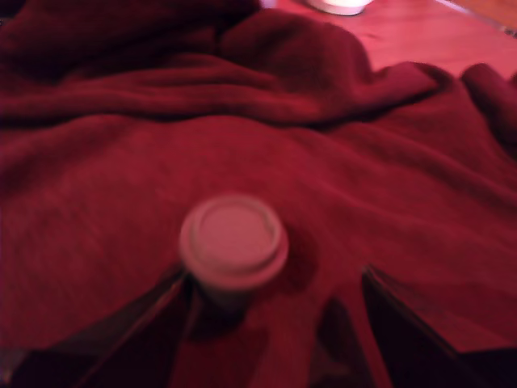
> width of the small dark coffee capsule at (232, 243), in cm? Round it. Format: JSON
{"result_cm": 3}
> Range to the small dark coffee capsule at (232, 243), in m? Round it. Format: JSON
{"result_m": 0.11}
